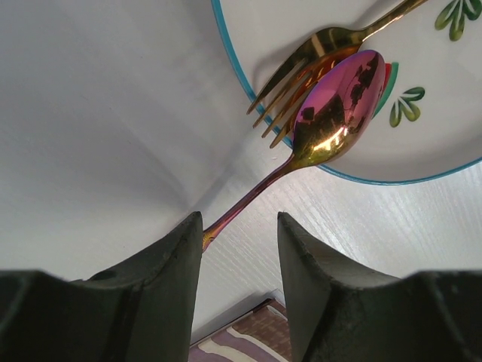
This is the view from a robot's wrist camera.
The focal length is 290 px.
To reach the green-handled gold fork at pixel (x=335, y=43), the plate at pixel (x=422, y=136) would have to move horizontally in the image, toward the left.
In this picture, the iridescent spoon at pixel (x=335, y=113) is positioned, with respect to the plate at pixel (x=422, y=136), to the left.
Considering only the image's vertical axis, the way the plate at pixel (x=422, y=136) lies from the green-handled gold fork at pixel (x=335, y=43) is down.
